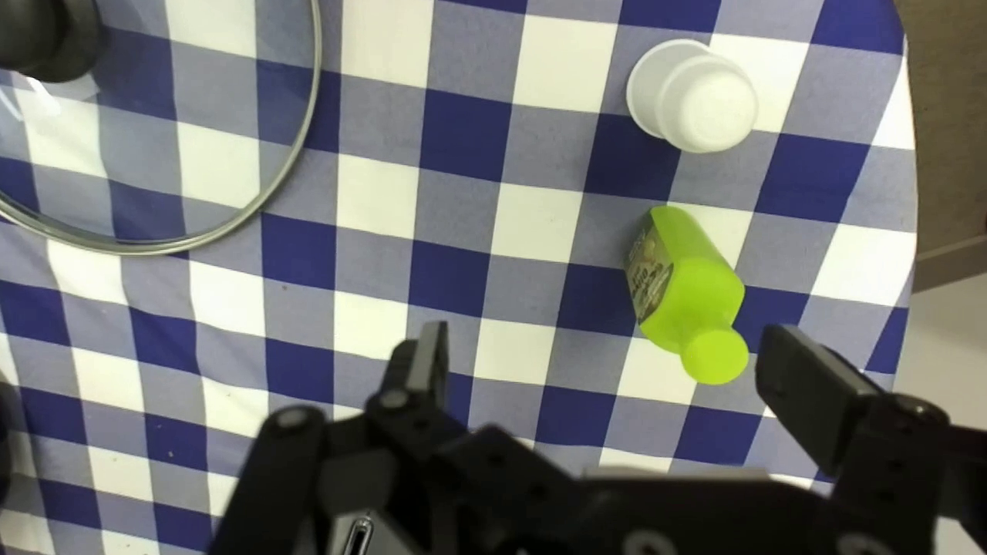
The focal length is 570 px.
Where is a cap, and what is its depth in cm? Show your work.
Position in the image: (715, 355)
Endpoints: (713, 327), (715, 385)
Size in pixels = sqrt((715 - 713)**2 + (385 - 327)**2) = 58 px
Real size ~ 2.1 cm
Depth = focal length * real size / size in pixels = 570 * 2.1 / 58 = 20.6 cm
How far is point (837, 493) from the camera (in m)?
0.084
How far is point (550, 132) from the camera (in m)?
0.290
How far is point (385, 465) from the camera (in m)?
0.112
